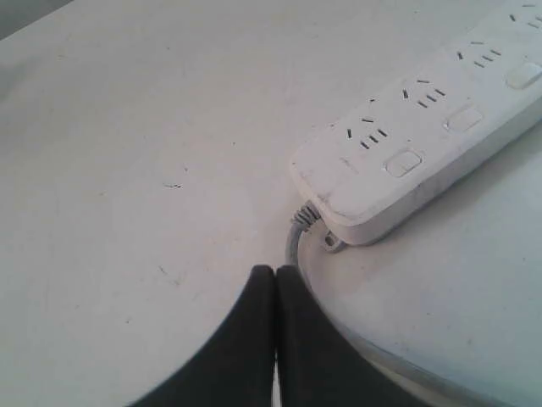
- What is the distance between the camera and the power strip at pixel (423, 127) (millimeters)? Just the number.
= 224
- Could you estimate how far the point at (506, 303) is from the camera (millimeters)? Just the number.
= 188
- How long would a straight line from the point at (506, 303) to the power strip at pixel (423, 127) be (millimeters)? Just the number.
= 94
